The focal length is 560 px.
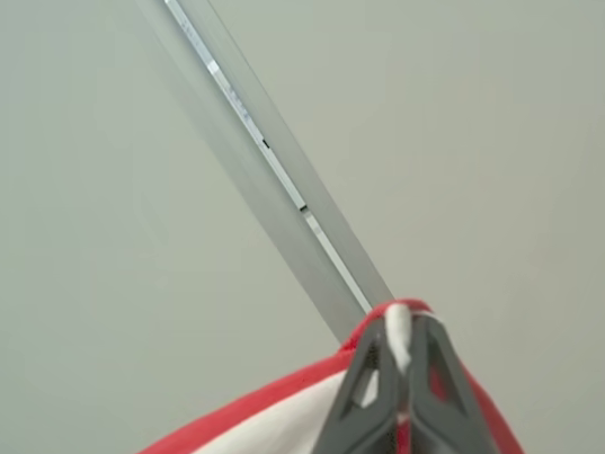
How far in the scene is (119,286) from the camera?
2.288 feet

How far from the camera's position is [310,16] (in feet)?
1.736

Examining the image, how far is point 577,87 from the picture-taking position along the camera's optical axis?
1.430 feet

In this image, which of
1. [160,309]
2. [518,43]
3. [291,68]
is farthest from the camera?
[160,309]

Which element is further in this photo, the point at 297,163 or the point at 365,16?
the point at 297,163

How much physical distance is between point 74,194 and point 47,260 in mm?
107

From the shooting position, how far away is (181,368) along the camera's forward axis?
2.238 feet

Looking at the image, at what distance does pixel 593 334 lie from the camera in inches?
18.38

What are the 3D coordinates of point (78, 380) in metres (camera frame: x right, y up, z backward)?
(-0.297, -0.206, -0.769)

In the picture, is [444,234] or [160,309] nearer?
[444,234]

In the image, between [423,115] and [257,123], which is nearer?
[423,115]

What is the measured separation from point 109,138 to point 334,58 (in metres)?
0.275

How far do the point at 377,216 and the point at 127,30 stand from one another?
318mm

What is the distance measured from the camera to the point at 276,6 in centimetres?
54.1

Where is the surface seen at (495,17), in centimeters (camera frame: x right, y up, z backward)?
(15.8, 17.1, -45.6)

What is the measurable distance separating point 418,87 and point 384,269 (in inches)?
6.91

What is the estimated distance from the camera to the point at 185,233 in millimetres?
636

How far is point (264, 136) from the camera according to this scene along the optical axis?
57.3 centimetres

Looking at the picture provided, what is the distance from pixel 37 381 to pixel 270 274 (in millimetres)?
426

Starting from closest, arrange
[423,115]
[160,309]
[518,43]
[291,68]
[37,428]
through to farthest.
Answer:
1. [518,43]
2. [423,115]
3. [291,68]
4. [160,309]
5. [37,428]

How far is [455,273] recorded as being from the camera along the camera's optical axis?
20.31 inches

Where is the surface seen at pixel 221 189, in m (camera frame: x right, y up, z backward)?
(-0.082, 0.037, -0.603)

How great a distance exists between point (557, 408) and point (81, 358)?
59.2 centimetres
